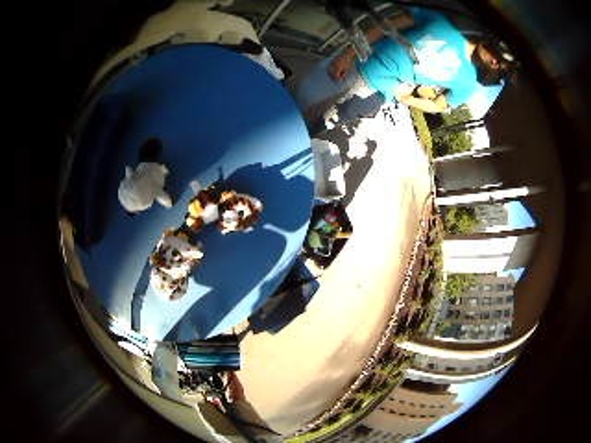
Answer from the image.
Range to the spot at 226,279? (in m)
0.31 m.
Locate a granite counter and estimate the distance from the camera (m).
I don't see a granite counter.
